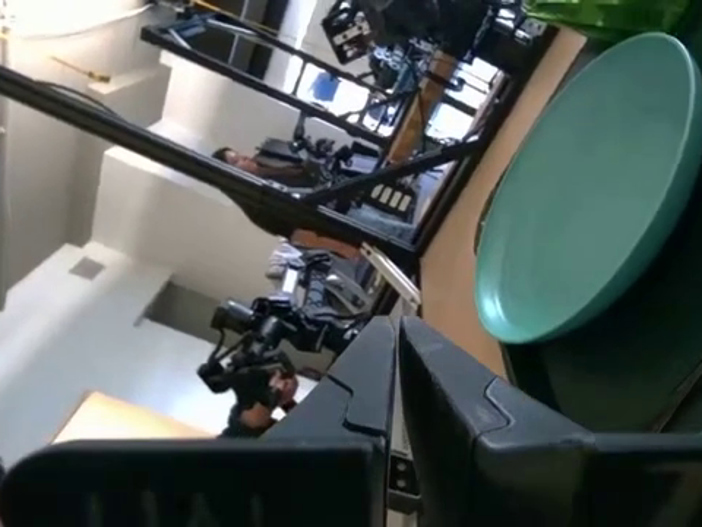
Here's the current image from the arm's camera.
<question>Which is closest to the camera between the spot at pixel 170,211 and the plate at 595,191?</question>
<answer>The nearer one is the plate at 595,191.</answer>
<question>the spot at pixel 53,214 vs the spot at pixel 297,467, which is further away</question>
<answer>The spot at pixel 53,214 is more distant.</answer>
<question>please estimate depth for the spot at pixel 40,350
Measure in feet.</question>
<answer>Somewhere near 10.8 ft.</answer>
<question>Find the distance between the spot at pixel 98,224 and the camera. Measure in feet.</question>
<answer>Close to 12.8 ft.</answer>
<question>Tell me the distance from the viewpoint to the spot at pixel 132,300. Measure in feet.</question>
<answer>Maybe 12.5 ft.</answer>
